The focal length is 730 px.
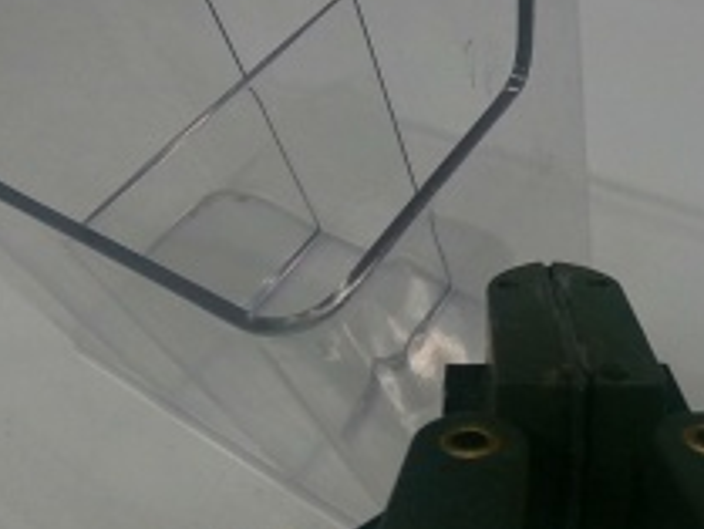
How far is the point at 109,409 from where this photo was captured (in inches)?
7.42

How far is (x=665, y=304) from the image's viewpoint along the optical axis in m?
0.160

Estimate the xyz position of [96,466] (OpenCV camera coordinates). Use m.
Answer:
(-0.058, 0.047, 0.179)

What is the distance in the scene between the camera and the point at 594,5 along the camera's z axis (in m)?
0.236

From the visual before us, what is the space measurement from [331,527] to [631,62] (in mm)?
159

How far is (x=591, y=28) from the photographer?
0.750 ft

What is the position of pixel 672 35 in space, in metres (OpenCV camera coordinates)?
(0.099, -0.071, 0.215)

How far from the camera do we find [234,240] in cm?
21.1

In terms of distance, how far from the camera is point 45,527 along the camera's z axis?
17.2cm

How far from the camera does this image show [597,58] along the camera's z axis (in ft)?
0.717

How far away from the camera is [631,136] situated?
19.5 centimetres

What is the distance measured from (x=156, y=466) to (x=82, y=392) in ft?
0.109

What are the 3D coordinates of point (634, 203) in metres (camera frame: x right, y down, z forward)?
(0.073, -0.016, 0.180)

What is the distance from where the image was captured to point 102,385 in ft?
0.634
